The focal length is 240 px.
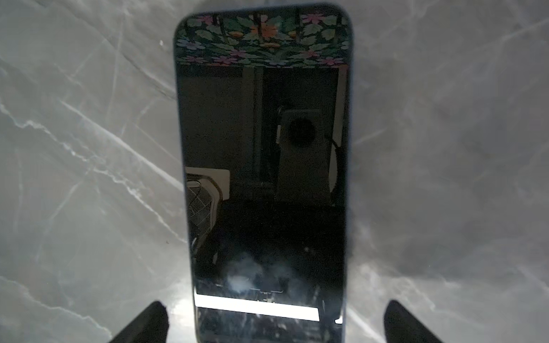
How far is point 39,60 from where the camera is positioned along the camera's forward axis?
0.113 metres

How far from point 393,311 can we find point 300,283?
0.127 ft

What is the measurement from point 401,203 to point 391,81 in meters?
0.050

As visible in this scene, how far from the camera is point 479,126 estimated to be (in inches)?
3.95

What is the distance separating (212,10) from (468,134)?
0.391ft

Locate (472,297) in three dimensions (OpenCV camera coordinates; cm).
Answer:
(9.1, 5.5, 10.9)

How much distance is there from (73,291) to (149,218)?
2.41 inches

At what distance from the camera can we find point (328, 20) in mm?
98

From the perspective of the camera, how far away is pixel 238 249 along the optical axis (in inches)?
4.38

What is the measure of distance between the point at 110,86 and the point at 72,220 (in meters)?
0.067

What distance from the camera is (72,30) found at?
4.32 inches

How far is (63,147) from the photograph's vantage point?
0.382 ft

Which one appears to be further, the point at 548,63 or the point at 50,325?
the point at 50,325

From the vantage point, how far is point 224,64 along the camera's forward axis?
0.104m

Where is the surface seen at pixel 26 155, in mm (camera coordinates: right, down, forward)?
(-125, -8, 119)

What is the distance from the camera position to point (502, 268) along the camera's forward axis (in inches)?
4.18

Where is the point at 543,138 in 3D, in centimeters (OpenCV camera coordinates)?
(11.0, -1.3, 9.9)

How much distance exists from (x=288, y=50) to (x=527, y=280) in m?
0.142

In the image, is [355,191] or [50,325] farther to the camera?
[50,325]

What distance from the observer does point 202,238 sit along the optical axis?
0.113 metres
